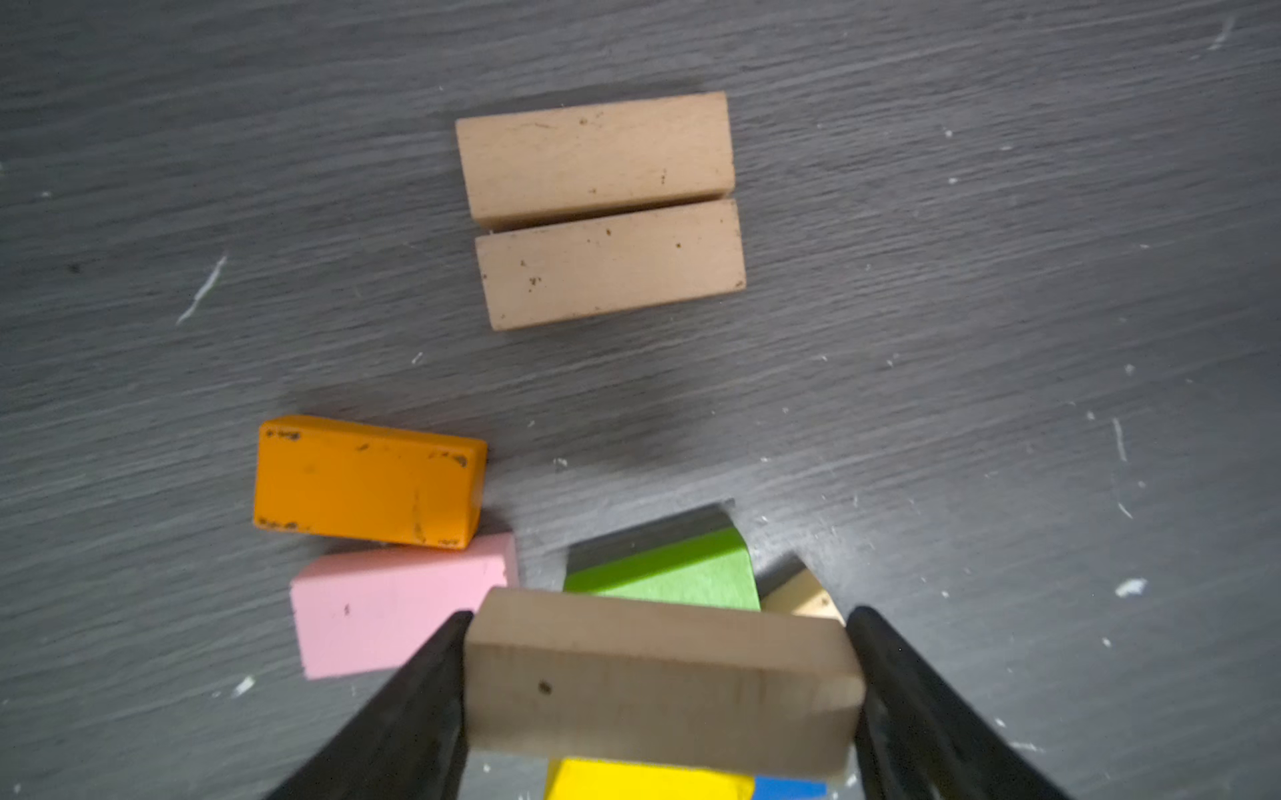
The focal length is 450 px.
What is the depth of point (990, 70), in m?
0.148
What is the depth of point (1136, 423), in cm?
16.8
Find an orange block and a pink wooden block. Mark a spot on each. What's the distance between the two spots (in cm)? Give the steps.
Orange block: pixel (349, 479), depth: about 12.5 cm
Pink wooden block: pixel (375, 601), depth: about 12.9 cm
Offset across the image: about 3.4 cm
Depth offset = 12.9 - 12.5 = 0.4 cm
Total distance = sqrt(offset across the image^2 + depth offset^2) = sqrt(3.4^2 + 0.4^2) = 3.4 cm
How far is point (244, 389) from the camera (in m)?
0.133
